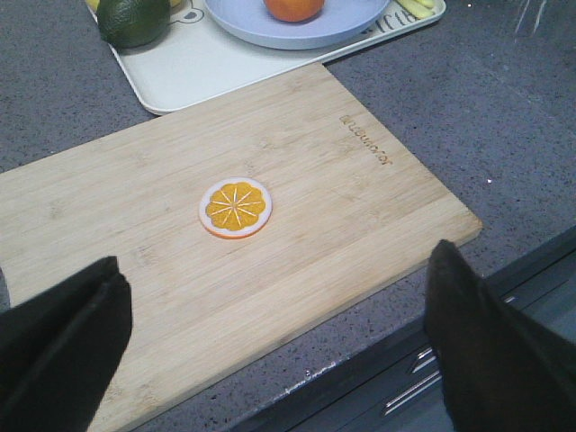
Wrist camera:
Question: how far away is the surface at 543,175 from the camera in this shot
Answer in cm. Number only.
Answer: 37.4

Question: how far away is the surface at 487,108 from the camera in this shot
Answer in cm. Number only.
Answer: 42.7

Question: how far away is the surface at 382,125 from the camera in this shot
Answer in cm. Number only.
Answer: 39.8

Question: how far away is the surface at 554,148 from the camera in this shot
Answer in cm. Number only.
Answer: 39.0

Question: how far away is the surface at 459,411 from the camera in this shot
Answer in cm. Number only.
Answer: 8.9

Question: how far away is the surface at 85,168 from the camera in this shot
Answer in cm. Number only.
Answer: 37.5

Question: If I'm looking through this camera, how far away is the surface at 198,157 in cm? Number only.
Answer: 38.4

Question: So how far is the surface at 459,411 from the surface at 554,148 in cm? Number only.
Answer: 37.1

